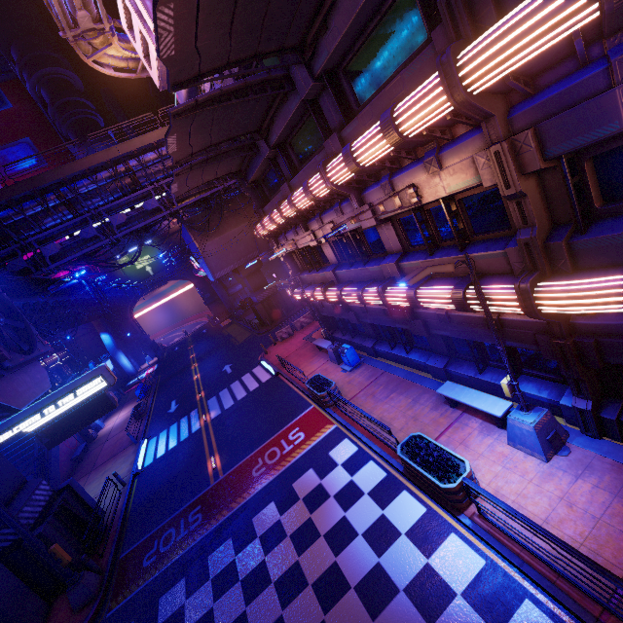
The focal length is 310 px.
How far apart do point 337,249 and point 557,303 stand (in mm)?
10360

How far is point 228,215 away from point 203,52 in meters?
24.3

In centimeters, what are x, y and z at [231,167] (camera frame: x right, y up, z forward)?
(-445, 796, 1727)

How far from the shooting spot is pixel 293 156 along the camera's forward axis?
45.9ft

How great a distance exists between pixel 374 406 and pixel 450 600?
7.12m

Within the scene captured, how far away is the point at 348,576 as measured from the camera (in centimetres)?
815

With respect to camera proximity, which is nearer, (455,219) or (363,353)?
(455,219)

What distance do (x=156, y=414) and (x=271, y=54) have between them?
28.5 m

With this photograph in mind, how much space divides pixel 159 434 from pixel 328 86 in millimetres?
24413

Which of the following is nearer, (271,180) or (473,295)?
(473,295)

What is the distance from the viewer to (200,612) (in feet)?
30.5

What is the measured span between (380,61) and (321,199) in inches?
178

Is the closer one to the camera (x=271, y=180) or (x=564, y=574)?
(x=564, y=574)

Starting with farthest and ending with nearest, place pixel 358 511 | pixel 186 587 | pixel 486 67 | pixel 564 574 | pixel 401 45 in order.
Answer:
1. pixel 186 587
2. pixel 358 511
3. pixel 401 45
4. pixel 564 574
5. pixel 486 67

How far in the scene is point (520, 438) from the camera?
8.50m

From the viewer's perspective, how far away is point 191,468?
16797mm

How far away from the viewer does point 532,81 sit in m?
5.57

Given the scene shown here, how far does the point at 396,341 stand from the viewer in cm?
1558

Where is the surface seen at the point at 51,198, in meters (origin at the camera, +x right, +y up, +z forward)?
(-18.27, 7.96, 21.86)

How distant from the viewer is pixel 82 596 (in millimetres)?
11531

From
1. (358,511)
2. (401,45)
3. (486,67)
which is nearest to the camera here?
(486,67)

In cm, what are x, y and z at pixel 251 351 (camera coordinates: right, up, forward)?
(-589, -398, 3066)

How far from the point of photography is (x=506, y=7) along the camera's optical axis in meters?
5.11
